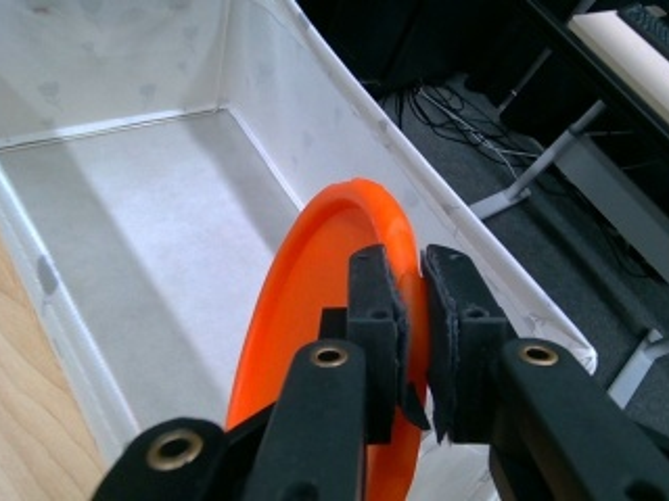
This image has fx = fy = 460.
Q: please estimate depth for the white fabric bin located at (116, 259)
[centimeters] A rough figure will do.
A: 43 cm
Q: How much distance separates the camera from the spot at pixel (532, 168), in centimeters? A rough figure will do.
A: 164 cm
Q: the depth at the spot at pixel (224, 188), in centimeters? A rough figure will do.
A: 51 cm
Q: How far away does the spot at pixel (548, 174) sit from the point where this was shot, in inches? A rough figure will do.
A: 78 in
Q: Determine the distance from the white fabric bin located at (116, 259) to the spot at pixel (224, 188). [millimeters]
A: 137 mm
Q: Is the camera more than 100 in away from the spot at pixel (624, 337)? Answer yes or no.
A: No
